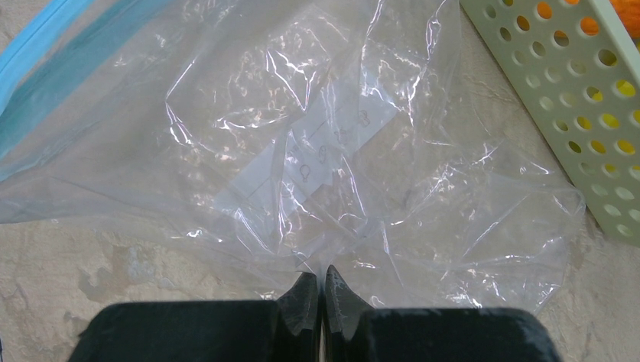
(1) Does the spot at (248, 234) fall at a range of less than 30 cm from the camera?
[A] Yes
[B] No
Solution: A
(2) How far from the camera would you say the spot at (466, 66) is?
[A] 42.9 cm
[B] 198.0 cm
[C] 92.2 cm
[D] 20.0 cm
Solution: D
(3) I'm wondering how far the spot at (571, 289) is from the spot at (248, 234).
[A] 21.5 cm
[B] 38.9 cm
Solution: A
